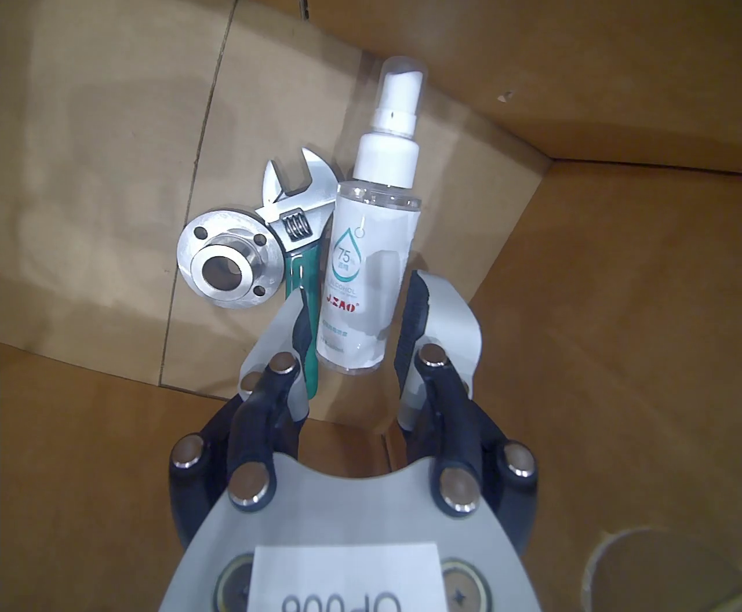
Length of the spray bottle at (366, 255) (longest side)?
Approximately 14.5cm.
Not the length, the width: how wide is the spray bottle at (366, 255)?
Approximately 3.7cm.
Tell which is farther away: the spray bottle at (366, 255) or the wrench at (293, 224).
The wrench.
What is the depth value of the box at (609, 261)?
Approximately 10.7cm.
